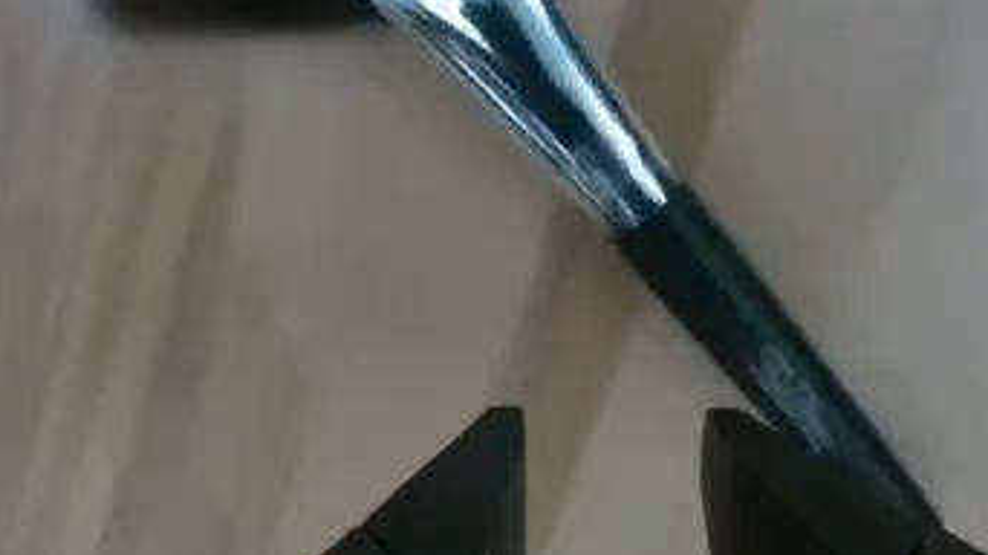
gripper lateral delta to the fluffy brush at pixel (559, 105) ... left by 0.7 cm
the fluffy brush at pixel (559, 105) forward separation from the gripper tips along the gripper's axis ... 2.1 cm
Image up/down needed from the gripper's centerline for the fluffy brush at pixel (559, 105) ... up
